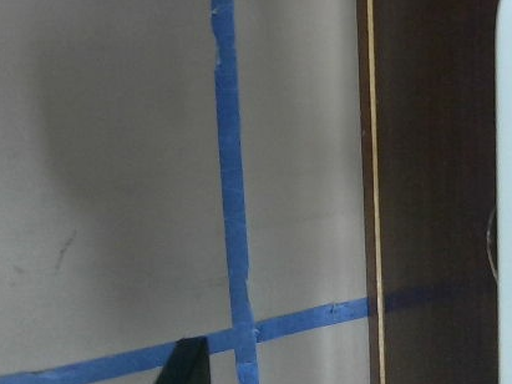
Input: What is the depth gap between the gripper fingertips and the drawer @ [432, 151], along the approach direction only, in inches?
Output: 2.6 in.
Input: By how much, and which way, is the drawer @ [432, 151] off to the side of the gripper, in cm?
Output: Right by 2.4 cm.
